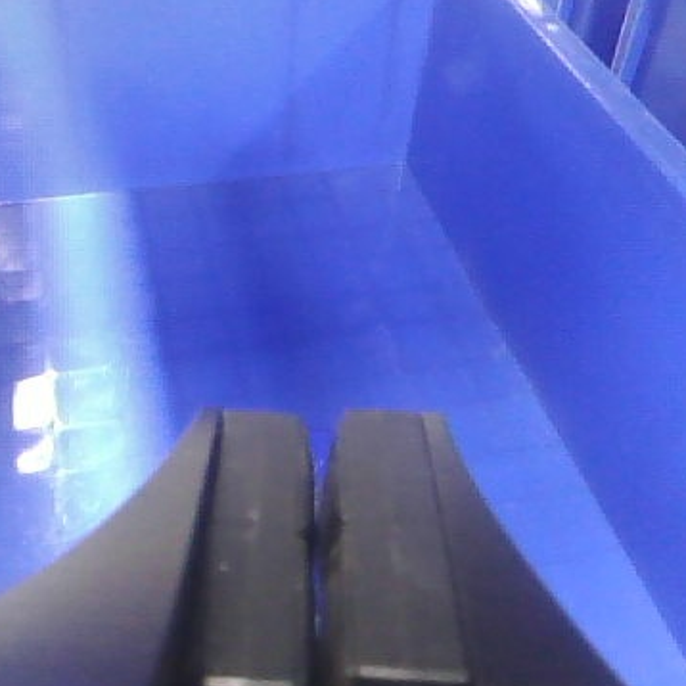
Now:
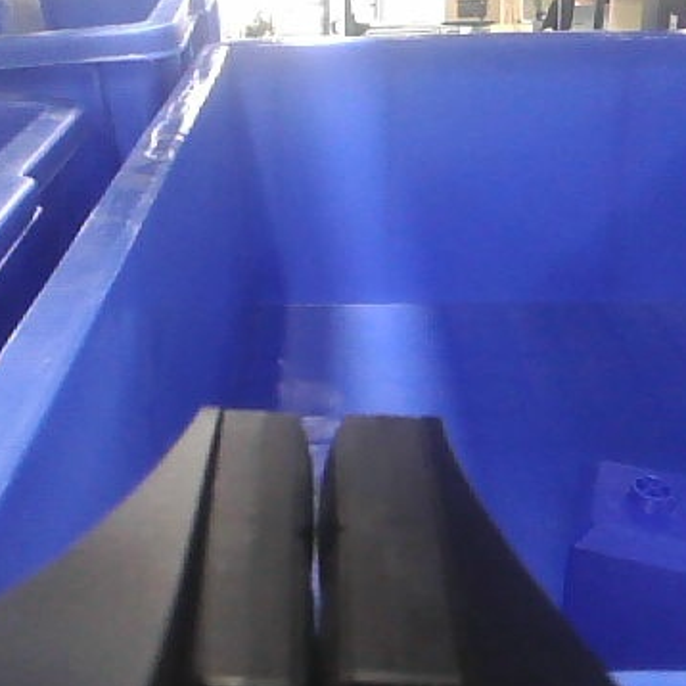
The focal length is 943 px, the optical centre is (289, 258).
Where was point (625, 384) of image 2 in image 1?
[299, 269]
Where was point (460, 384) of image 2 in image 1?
[155, 287]
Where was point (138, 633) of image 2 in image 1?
on the gripper
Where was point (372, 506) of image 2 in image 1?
on the gripper
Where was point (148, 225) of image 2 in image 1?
out of view
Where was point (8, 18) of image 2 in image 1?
out of view
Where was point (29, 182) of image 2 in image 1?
out of view
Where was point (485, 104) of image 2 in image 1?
[158, 2]
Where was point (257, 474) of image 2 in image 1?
on the gripper
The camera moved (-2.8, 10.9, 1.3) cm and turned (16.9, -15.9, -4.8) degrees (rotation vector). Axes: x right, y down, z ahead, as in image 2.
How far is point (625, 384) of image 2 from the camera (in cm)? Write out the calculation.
In image 1: (299, 269)
Lens distortion: small
Corrected for the turn = (299, 269) rotated by (-16.9, 15.9, 4.8) degrees = (564, 578)
Parallax in y = 578 − 384 = 194 px
Pixels from centre = 578 − 258 = 320 px
Depth = (focal length × move down − pixels from centre × move ahead) ÷ parallax = (943 × 10.9 − 320 × 1.3) ÷ 194 = (10278.7 − 416) ÷ 194 = 9862.7 ÷ 194 = 50.8 cm
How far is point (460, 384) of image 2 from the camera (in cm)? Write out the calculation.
In image 1: (155, 287)
Lens distortion: small
Corrected for the turn = (155, 287) rotated by (-16.9, 15.9, 4.8) degrees = (406, 577)
Parallax in y = 577 − 384 = 193 px
Pixels from centre = 577 − 258 = 319 px
Depth = (focal length × move down − pixels from centre × move ahead) ÷ parallax = (943 × 10.9 − 319 × 1.3) ÷ 193 = (10278.7 − 414.7) ÷ 193 = 9864 ÷ 193 = 51.1 cm
